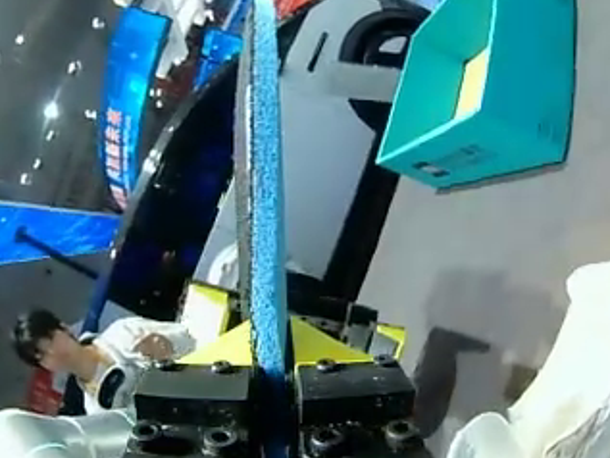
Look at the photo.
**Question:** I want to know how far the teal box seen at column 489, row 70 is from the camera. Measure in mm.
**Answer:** Roughly 393mm.

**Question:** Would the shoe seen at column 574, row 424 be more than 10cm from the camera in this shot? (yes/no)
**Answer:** yes

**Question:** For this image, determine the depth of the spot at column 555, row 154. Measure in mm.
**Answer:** Its depth is about 416mm.

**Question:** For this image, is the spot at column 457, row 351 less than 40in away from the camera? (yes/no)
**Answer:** yes

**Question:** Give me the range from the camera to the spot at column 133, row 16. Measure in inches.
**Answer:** Approximately 226.2in.

